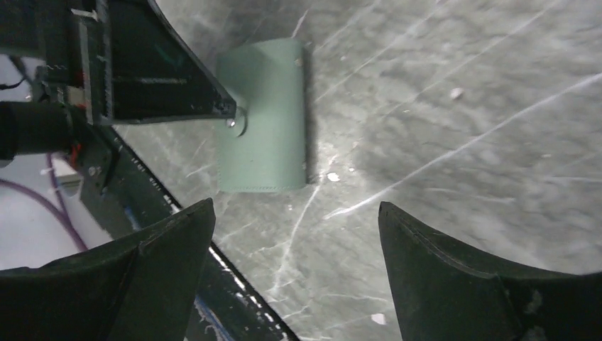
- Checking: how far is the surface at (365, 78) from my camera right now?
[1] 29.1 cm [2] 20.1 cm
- 2
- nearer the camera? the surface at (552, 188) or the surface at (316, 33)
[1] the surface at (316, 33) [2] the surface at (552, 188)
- 2
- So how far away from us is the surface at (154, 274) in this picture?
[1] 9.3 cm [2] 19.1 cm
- 1
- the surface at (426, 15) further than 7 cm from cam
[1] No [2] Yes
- 2
